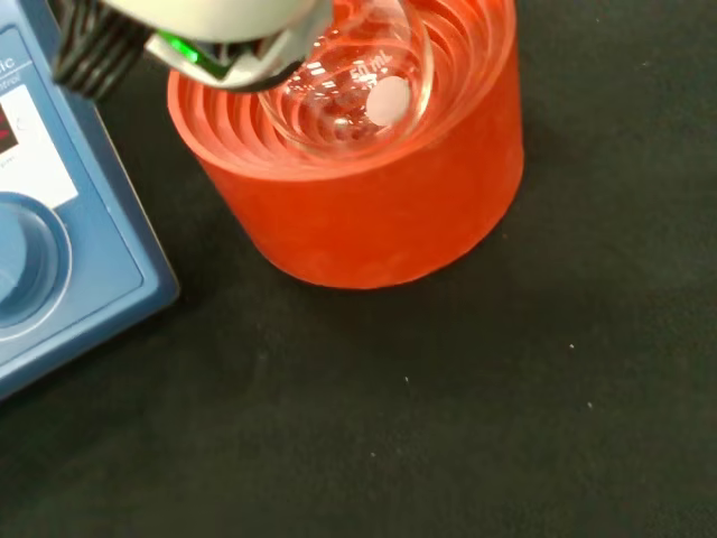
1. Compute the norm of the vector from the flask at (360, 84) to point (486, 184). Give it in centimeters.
4.2 cm
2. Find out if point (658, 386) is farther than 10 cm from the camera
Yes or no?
Yes
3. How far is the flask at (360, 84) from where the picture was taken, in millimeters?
174 mm
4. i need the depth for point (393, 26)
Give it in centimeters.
17.5 cm
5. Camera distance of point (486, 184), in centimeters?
18.3 cm
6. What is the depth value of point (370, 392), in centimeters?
18.5 cm
